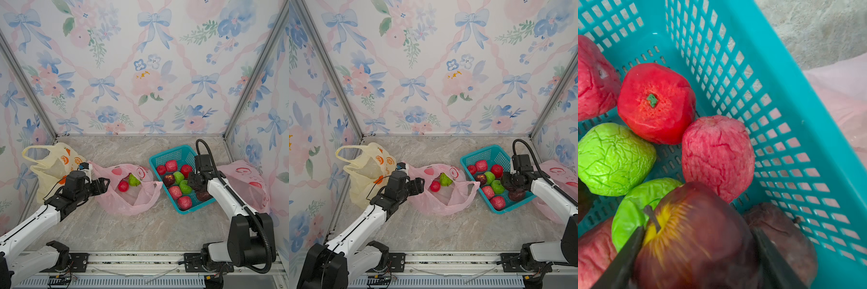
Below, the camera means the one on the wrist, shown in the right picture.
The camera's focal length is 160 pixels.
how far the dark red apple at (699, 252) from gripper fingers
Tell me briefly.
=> Measured at the fingertips, my distance to the dark red apple at (699, 252) is 3.3cm.
